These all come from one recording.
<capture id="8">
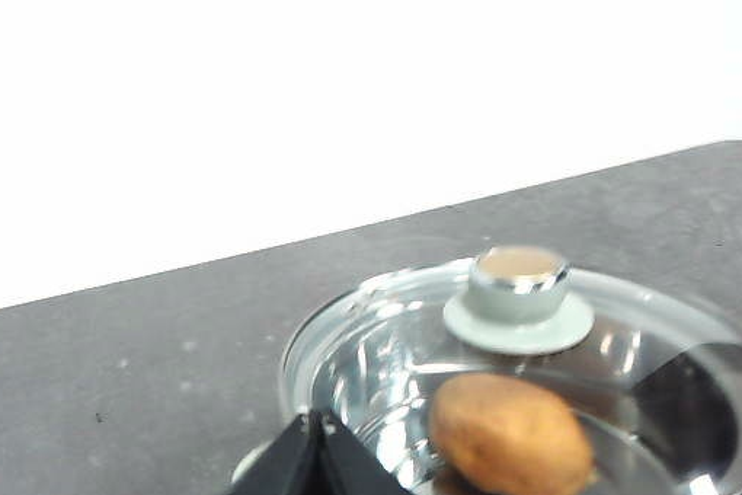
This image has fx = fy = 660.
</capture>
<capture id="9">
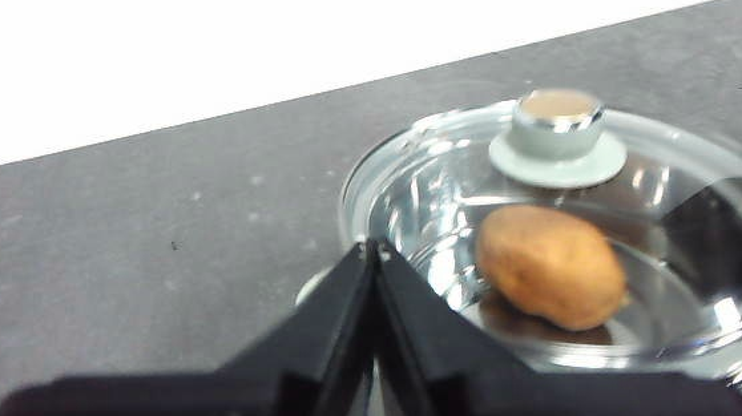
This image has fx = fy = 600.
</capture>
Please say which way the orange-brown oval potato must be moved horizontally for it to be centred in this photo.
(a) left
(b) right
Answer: (a) left
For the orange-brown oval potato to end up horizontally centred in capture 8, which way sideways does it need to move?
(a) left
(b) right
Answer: (a) left
